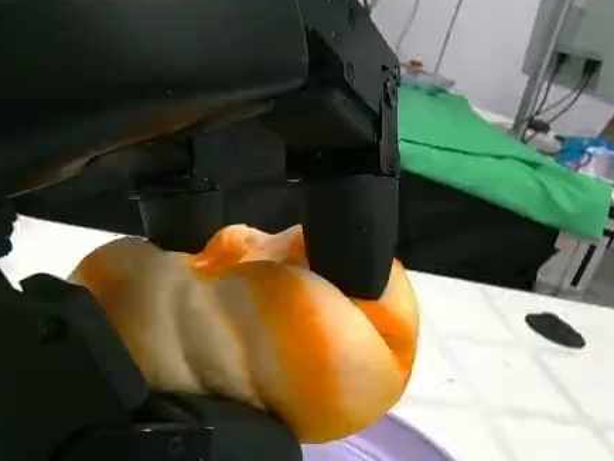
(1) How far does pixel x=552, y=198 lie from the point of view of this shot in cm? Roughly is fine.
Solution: Relative to the camera, pixel x=552, y=198 sits at a depth of 74 cm.
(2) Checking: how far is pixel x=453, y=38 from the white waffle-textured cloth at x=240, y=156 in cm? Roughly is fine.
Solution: No white waffle-textured cloth in view, so I can't say.
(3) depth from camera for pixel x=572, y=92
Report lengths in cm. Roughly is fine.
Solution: Seen from the camera, pixel x=572, y=92 lies at a depth of 131 cm.
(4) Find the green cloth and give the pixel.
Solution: x=493, y=157
